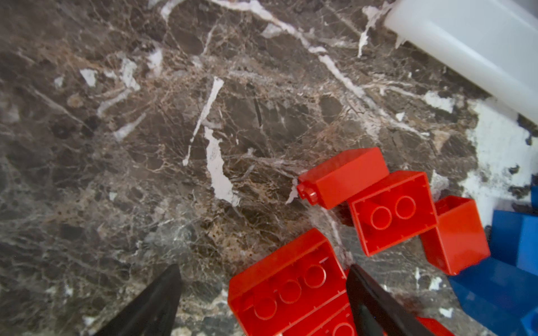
Depth-wise, along the approach, the red lego @ (350, 172) lies in front of the fingers by 2.5 cm.
The lateral correction needed for the red lego @ (350, 172) is to the right.
To point straight at the red lego @ (350, 172), the robot's hand shifts in its camera picture up.
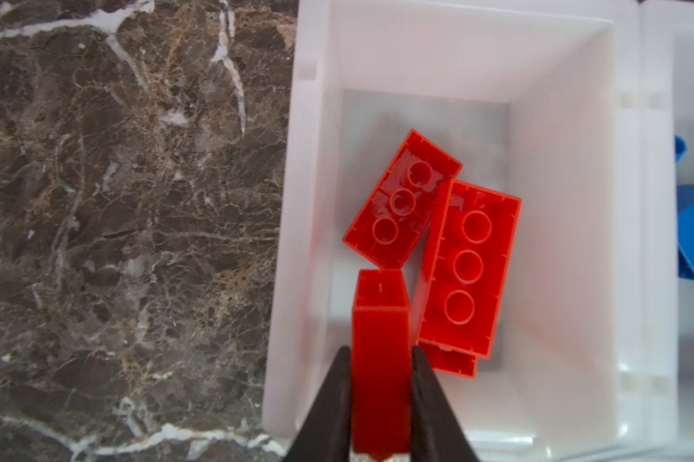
Depth-wise, along the approach, the red lego @ (391, 222) lies in front of the fingers by 6.9 cm.
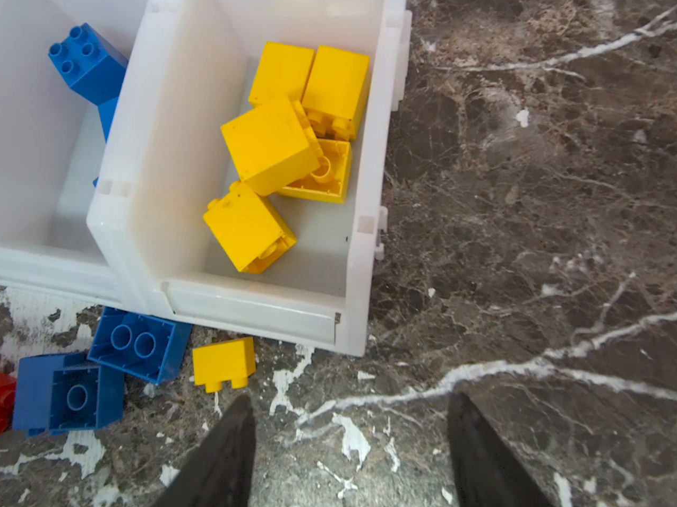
Depth-wise, along the approach, the marble lies in front of the fingers by 10.2 cm.
